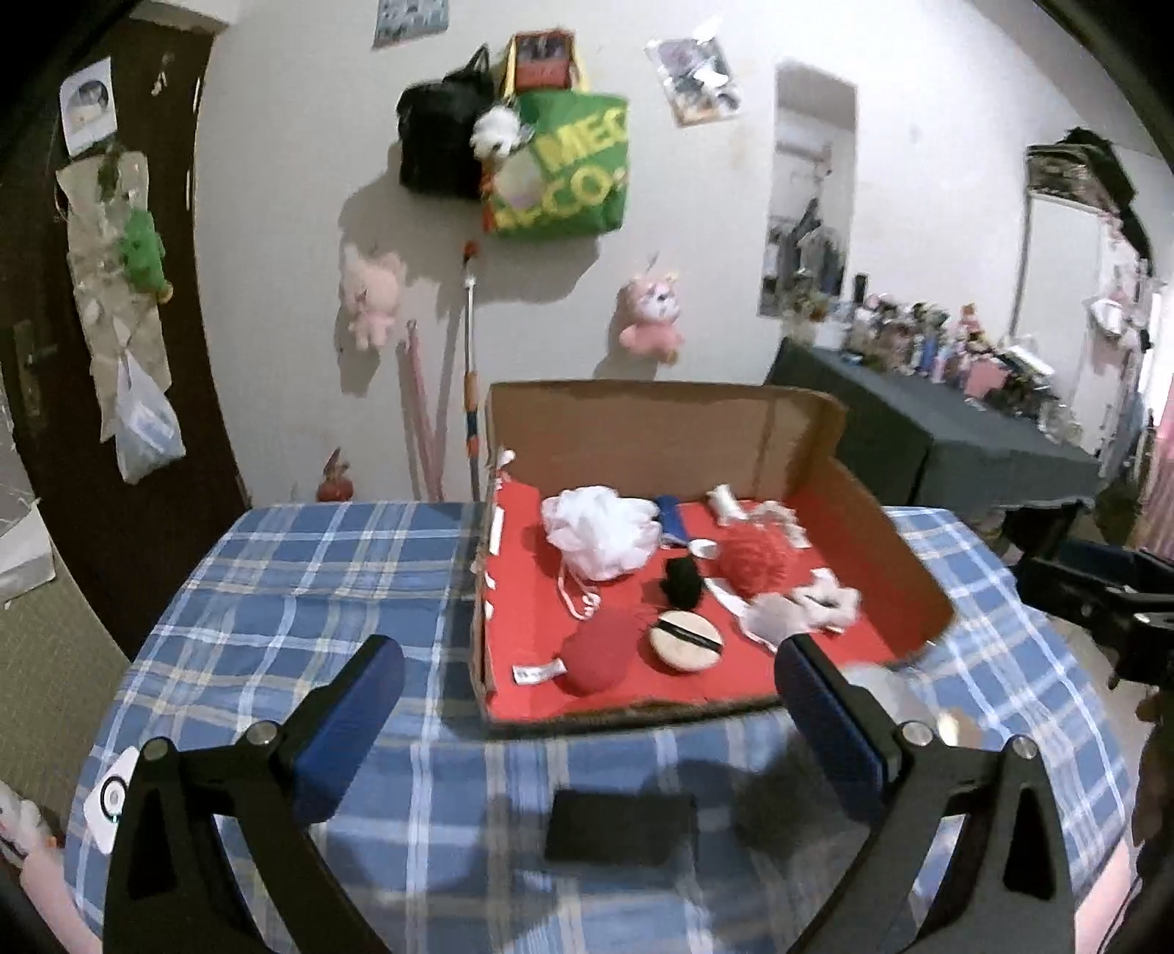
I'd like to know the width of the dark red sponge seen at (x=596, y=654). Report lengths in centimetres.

4.5 centimetres

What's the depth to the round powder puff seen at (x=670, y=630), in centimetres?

31.5 centimetres

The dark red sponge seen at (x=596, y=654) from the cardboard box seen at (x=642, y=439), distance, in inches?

9.0 inches

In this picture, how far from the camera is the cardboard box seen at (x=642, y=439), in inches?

17.3 inches

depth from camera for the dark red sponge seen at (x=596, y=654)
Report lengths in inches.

11.4 inches

